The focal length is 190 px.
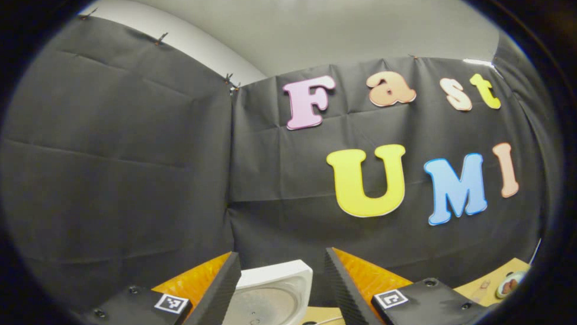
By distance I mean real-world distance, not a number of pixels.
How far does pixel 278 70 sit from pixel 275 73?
94mm

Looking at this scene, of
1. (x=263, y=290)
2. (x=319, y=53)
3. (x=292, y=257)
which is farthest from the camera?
(x=319, y=53)

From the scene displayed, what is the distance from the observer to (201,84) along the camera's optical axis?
989 mm

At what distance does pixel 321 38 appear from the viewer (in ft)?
6.875

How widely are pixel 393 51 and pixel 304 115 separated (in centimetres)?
234.3

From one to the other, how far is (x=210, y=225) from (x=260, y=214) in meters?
0.256

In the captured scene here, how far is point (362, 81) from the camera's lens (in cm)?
90.4

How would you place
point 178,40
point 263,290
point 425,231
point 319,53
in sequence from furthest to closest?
point 319,53 > point 178,40 > point 425,231 > point 263,290

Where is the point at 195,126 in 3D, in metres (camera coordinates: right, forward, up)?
(-0.482, 0.884, 0.216)

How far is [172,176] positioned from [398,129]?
1029 mm

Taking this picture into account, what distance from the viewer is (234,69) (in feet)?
7.645

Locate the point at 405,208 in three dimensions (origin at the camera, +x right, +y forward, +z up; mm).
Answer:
(484, 650, -208)

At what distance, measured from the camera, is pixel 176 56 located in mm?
794

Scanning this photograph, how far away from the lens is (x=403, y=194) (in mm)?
668

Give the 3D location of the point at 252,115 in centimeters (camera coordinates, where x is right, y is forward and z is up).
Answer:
(-22.4, 112.8, 33.4)

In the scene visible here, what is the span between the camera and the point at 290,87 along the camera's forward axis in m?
1.093

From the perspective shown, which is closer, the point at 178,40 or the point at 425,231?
the point at 425,231

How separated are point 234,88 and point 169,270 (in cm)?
136.6

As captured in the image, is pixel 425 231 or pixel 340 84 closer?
pixel 425 231

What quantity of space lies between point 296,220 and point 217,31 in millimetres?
2913

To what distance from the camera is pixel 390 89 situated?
0.821 meters

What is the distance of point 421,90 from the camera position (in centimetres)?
73.8

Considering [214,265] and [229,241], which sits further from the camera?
[229,241]
